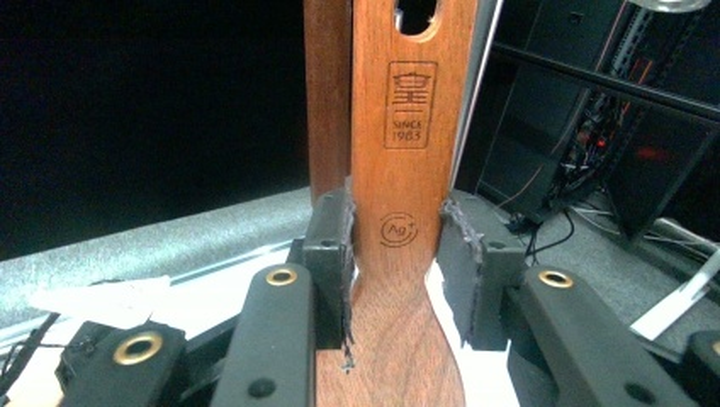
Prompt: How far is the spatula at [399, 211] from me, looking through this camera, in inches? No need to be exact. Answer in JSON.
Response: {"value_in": 4}

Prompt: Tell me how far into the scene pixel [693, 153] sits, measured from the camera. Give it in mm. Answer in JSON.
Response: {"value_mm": 1227}

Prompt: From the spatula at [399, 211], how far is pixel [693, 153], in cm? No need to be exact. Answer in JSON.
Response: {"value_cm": 160}

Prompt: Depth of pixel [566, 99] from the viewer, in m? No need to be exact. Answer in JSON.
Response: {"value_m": 1.30}

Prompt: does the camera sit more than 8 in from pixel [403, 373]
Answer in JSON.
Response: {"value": false}

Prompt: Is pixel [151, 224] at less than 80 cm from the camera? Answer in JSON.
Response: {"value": false}

